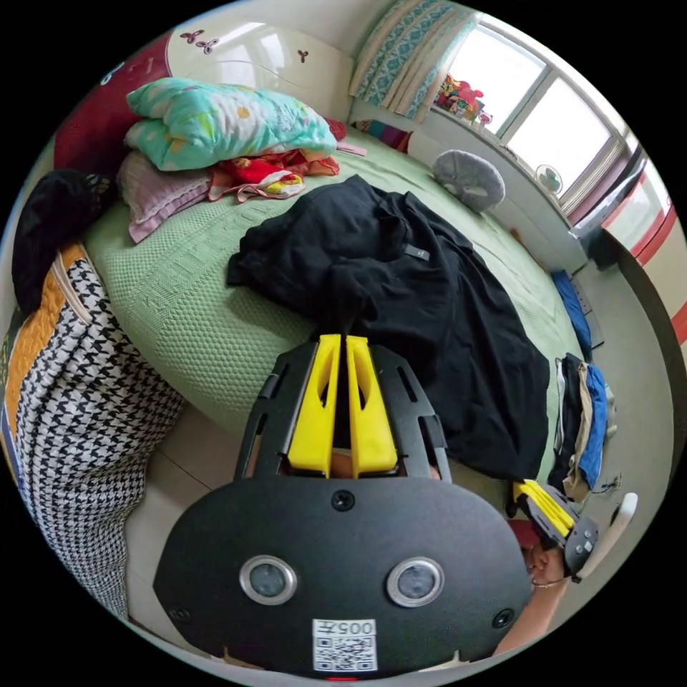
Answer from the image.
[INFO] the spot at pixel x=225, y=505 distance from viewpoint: 0.041 m
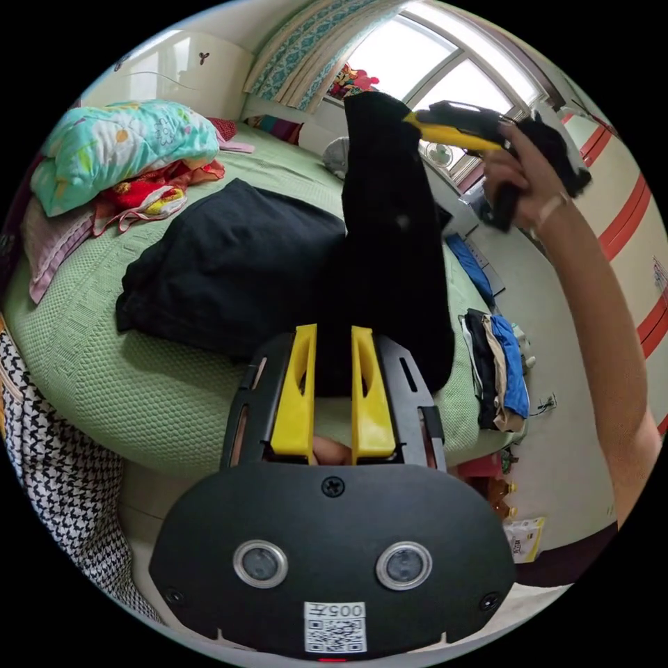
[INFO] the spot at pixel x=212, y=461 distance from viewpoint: 0.147 m
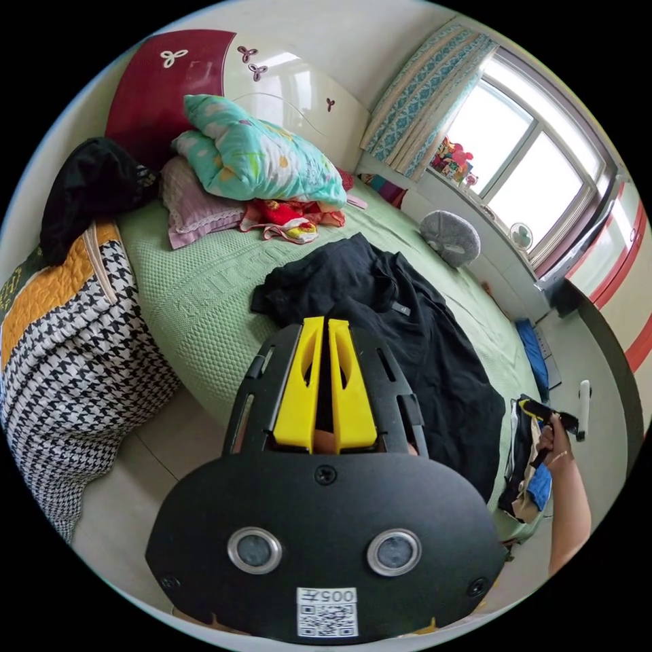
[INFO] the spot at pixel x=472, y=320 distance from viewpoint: 0.589 m
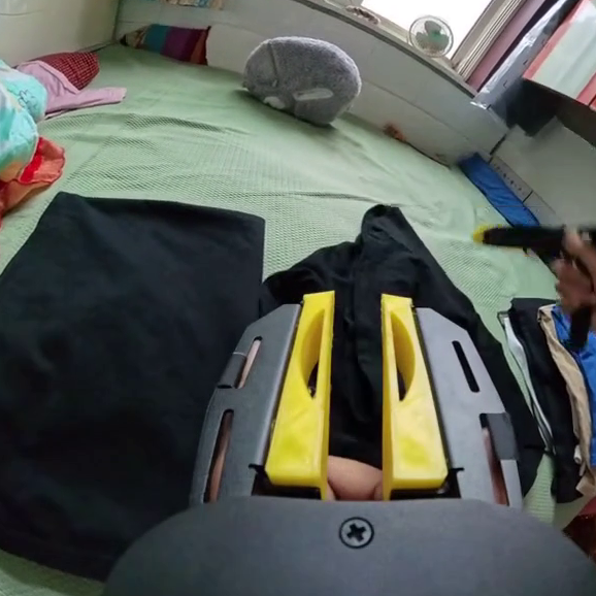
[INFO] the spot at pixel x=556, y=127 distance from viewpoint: 0.866 m
